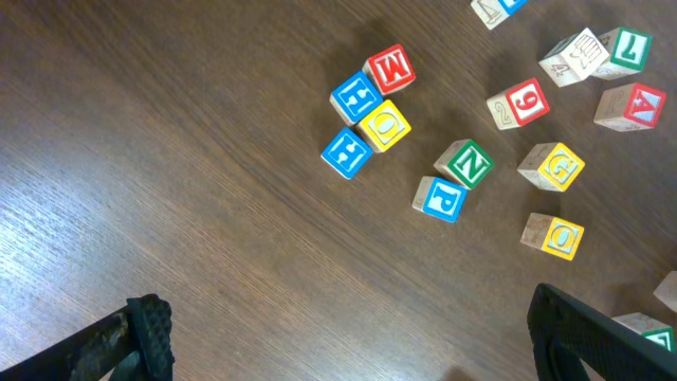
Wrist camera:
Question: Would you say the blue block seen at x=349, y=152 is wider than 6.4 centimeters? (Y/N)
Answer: N.

